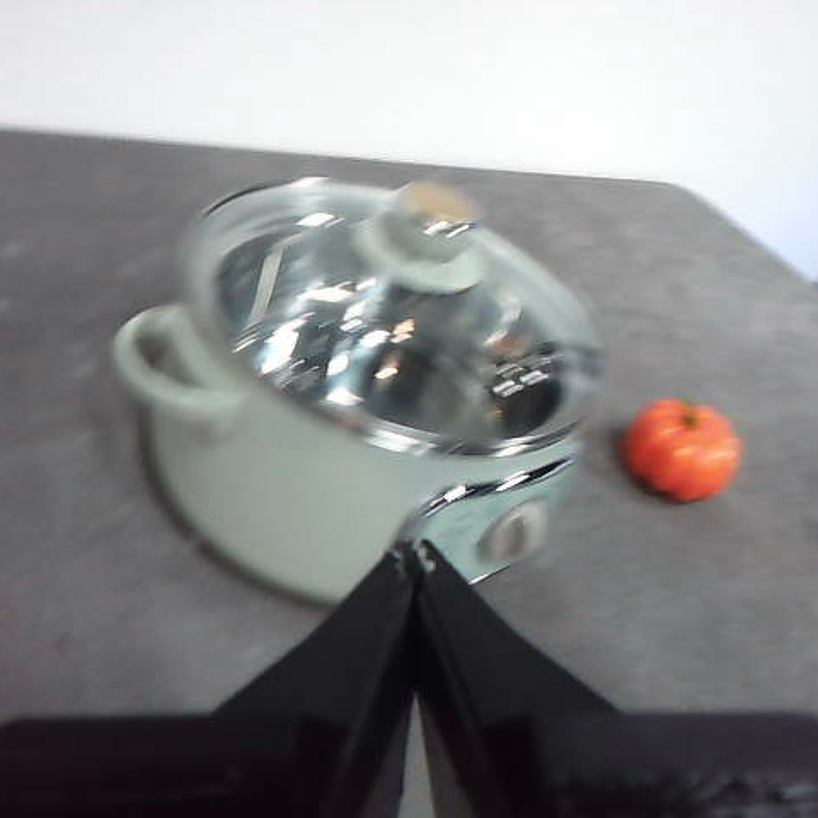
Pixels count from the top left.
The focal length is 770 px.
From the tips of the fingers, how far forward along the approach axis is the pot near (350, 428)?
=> roughly 0.198 m
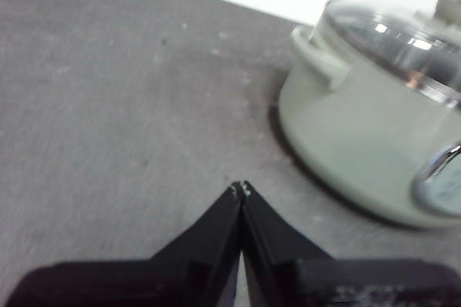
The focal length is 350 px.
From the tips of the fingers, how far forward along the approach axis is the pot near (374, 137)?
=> roughly 0.153 m
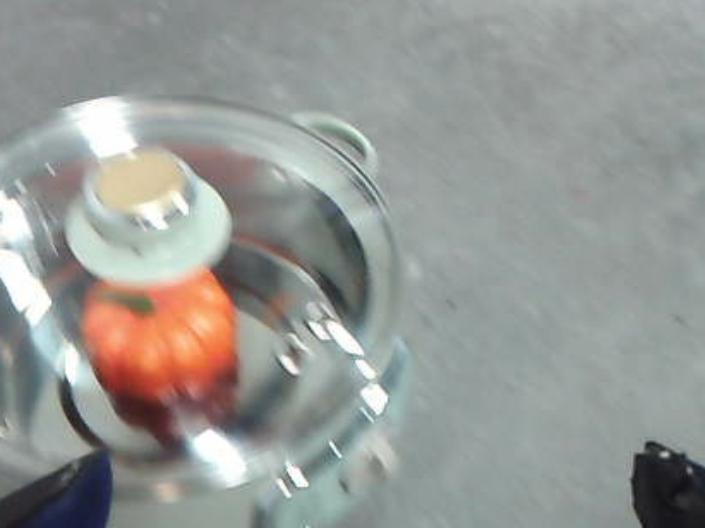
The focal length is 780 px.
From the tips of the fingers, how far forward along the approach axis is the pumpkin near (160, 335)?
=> roughly 0.251 m
